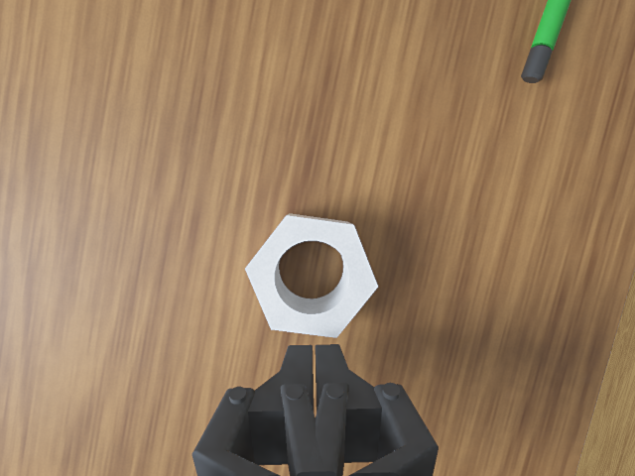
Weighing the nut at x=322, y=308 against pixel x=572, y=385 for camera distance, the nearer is the nut at x=322, y=308.
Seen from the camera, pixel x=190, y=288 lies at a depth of 14.5 cm.
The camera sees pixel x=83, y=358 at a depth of 14.7 cm.
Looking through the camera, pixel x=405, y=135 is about 14.2 cm away.
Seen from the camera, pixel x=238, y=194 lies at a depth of 14.2 cm.
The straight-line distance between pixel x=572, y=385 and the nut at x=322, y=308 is 11.0 cm.
